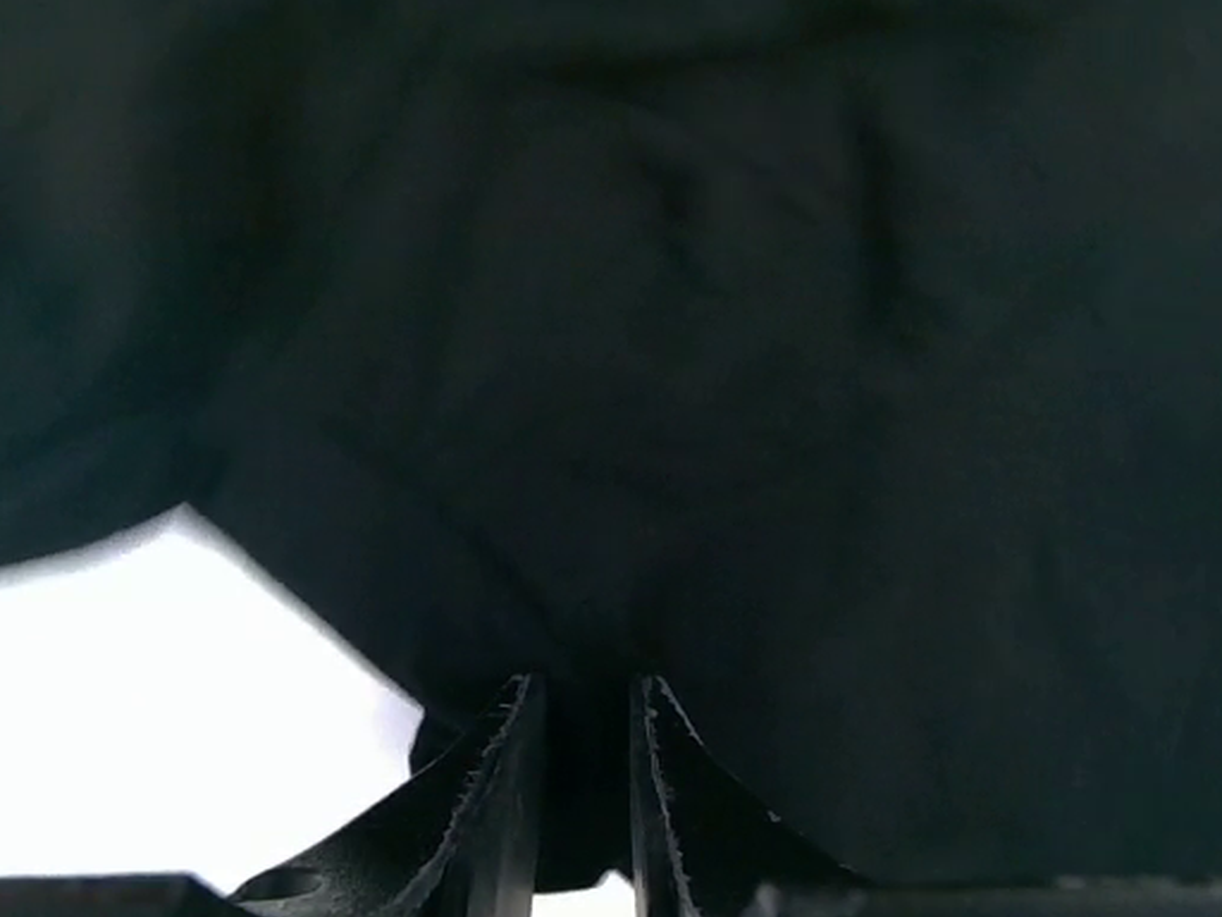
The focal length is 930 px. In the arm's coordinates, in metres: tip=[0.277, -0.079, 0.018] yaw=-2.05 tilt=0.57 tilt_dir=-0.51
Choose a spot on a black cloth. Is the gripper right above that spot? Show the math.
Black cloth: pixel (858, 345)
Going straight down, the gripper lands at: (592, 683)
Error right in the picture ~ 0.043 m
Error up in the picture ~ 0.053 m
Picture right, in the arm's axes = (cos(yaw), sin(yaw)) = (cos(-2.05), sin(-2.05)) = (-0.461, -0.887)
Picture up, in the arm's axes = (-sin(yaw), cos(yaw)) = (0.887, -0.461)
Move = error right * picture right + error up * picture up = 0.043 * (-0.461, -0.887) + 0.053 * (0.887, -0.461) = (0.027, -0.063) m
Goal = tip + move = (0.277, -0.079) + (0.027, -0.063) = (0.304, -0.142) m
Length of the move = sqrt(0.027**2 + (-0.063)**2) = 0.069 m
Lined up (within 0.02 m)? 0.069 >= 0.02, so no
